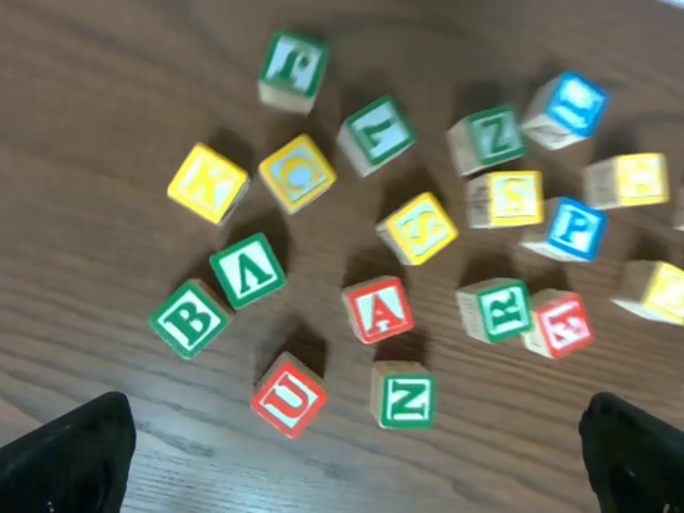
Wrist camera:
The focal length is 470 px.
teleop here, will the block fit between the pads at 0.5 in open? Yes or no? no
